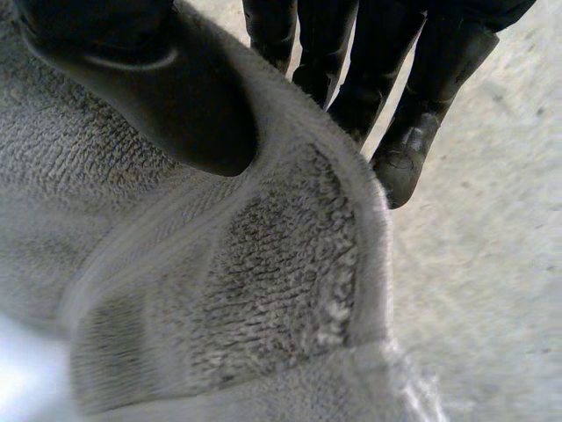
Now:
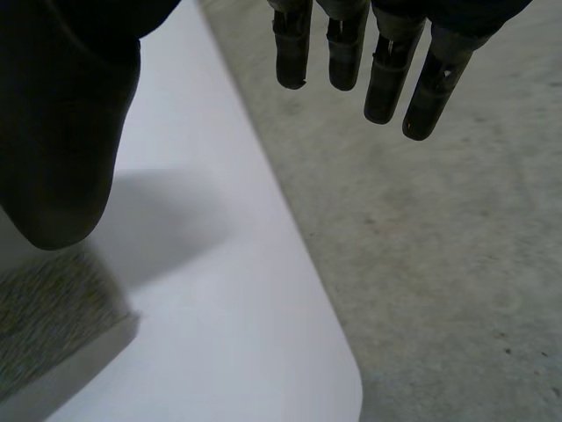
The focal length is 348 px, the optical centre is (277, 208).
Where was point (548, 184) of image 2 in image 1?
[420, 247]
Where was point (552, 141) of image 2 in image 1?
[414, 219]
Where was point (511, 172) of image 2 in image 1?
[396, 243]
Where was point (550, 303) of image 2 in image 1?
[448, 331]
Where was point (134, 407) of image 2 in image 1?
out of view
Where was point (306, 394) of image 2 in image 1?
out of view
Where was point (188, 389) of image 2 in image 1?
out of view
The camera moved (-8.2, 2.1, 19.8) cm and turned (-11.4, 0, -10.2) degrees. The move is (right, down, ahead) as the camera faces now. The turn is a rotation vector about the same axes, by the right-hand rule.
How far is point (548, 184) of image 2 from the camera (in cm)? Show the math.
Same point in image 1: (420, 247)
Lens distortion: small
Without the rotation = (420, 247) rotated by (11.4, 0, 10.2) degrees = (416, 202)
Shift in x = 416 - 548 = -132 px
Pixels from centre = 416 - 277 = 139 px
Depth = (focal length · move right - pixels from centre · move ahead) / shift = (348 · (-8.2) - 139 · 19.8) / (-132) = (-2853.6 - 2752.2) / (-132) = -5605.8 / (-132) = 42.5 cm
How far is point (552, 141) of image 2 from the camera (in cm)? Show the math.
Same point in image 1: (414, 219)
Lens distortion: small
Without the rotation = (414, 219) rotated by (11.4, 0, 10.2) degrees = (417, 174)
Shift in x = 417 - 552 = -135 px
Pixels from centre = 417 - 277 = 140 px
Depth = (focal length · move right - pixels from centre · move ahead) / shift = (348 · (-8.2) - 140 · 19.8) / (-135) = (-2853.6 - 2772) / (-135) = -5625.6 / (-135) = 41.7 cm
